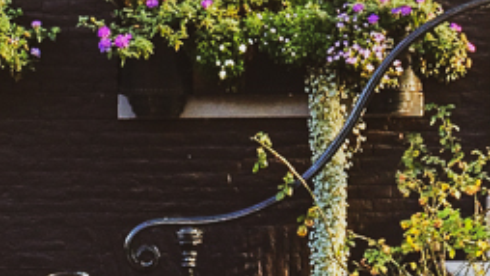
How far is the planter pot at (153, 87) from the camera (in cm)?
586.3
